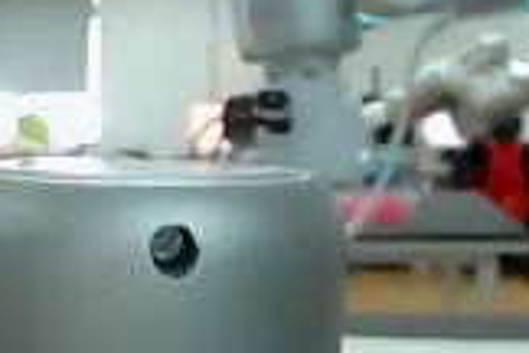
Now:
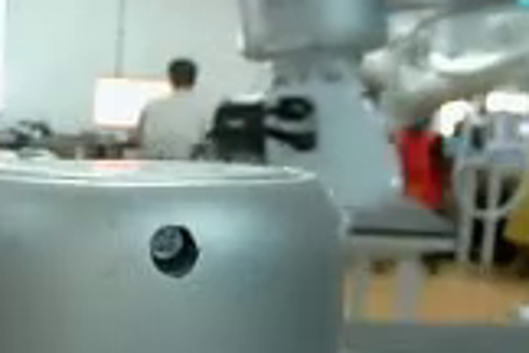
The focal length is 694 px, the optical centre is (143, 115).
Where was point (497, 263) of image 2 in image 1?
out of view
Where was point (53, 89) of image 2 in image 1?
[150, 117]
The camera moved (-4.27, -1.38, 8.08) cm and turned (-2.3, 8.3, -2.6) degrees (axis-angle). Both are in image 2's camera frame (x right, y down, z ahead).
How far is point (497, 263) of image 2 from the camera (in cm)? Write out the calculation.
In image 1: out of view, so can't triangulate
Depth by eye ~ 422.6 cm
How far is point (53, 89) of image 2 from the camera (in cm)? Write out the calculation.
In image 1: (150, 117)
Lens distortion: small
Without the rotation = (150, 117) rotated by (2.3, -8.3, 2.6) degrees = (49, 87)
Disparity in x = 49 - 53 = -4 px, too small to triangulate
Depth by eye ~ 512.8 cm
